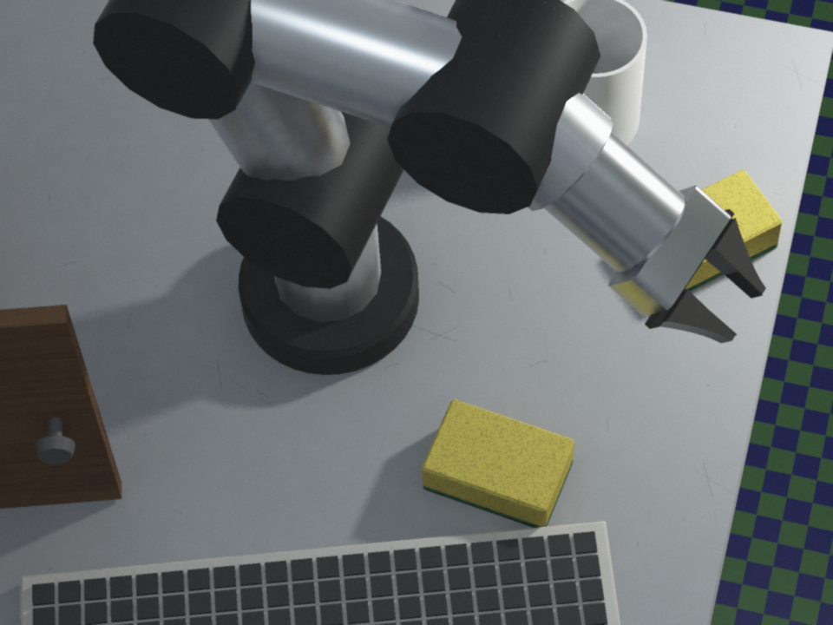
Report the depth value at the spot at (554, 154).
1.57 metres

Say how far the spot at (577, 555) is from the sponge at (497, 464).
0.09 metres

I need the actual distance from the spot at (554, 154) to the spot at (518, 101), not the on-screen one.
0.05 metres

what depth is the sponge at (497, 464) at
1.76 metres

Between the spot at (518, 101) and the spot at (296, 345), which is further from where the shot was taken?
the spot at (296, 345)

